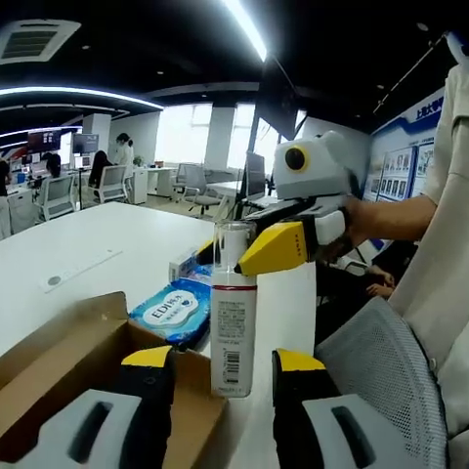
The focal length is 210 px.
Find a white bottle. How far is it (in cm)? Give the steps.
Location: (233, 293)
Edges: (211, 308), (255, 309)
Size in pixels = √((255 − 211)² + (309 − 308)²) = 44 px
Actual size ≈ 2.6 cm
Depth = focal length × actual size ÷ size in pixels = 210 × 2.6 ÷ 44 = 12.4 cm
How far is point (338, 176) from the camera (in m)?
0.17
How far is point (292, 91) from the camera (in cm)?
82.6
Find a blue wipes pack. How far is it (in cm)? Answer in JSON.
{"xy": [177, 313], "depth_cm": 33.1}
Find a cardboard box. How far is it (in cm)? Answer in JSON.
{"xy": [72, 356], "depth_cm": 17.8}
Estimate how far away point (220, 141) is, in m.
4.15
